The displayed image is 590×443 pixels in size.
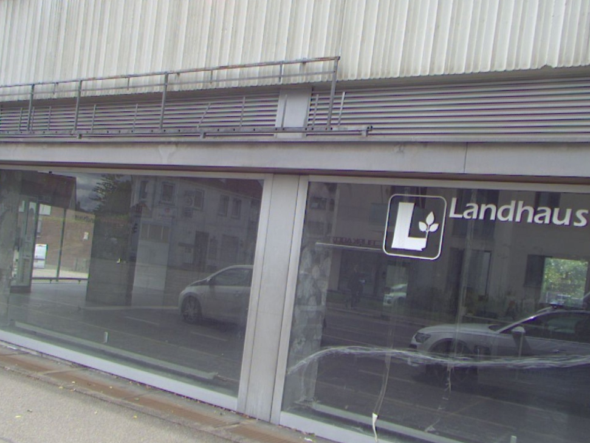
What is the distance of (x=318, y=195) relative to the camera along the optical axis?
5.78m

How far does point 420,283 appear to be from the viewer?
17.5 meters

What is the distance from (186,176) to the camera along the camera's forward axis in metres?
6.37

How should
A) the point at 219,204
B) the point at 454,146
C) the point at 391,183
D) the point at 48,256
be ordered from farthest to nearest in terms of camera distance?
the point at 48,256 > the point at 219,204 > the point at 391,183 > the point at 454,146

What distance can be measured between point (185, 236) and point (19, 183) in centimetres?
470

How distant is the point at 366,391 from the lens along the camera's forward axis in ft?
23.1

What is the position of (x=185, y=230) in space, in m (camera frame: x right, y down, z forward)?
(-2.34, 0.20, 12.80)

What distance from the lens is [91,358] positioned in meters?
6.86

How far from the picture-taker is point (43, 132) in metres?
7.69

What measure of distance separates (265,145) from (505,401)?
4.61 m

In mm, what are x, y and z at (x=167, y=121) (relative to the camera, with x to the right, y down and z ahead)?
(-1379, -1025, 6558)

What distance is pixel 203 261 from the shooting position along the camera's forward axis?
41.5ft

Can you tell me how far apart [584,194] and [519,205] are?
1.47ft

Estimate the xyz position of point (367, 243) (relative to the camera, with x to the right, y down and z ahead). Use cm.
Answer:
(218, 65, 1802)

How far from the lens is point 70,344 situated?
733 centimetres

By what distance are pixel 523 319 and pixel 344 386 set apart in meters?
4.19

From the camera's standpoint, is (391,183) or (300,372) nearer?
(391,183)

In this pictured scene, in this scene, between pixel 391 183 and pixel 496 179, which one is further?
pixel 391 183

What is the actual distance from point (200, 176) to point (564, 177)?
11.5 ft

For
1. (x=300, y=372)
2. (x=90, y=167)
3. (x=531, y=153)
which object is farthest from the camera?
(x=90, y=167)

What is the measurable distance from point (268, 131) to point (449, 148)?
1.76 m

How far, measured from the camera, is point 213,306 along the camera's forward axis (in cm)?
1251
